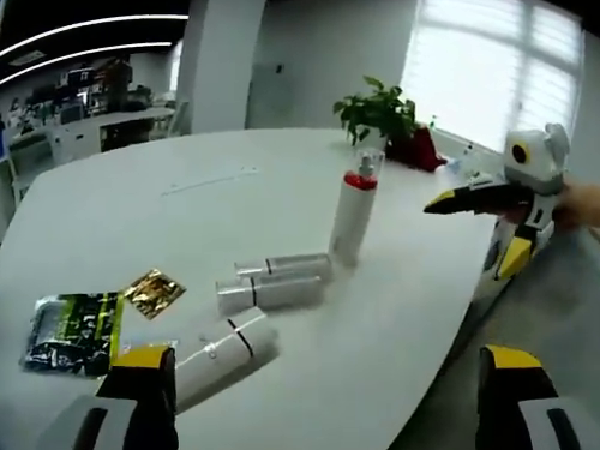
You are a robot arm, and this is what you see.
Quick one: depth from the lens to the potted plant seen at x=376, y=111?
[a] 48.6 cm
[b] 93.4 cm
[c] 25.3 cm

b

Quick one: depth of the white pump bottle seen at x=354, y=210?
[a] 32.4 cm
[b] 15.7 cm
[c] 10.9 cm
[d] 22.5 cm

a

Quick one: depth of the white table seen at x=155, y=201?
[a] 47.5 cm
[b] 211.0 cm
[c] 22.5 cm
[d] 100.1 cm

a

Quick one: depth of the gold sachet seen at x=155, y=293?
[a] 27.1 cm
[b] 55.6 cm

a

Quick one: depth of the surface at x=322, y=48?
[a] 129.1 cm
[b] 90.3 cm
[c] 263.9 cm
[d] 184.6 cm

c

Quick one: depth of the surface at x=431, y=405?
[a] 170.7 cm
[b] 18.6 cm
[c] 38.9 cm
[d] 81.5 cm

b

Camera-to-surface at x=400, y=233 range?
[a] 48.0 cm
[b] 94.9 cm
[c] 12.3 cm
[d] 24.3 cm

a

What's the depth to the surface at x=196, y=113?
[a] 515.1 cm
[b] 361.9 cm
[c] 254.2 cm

c

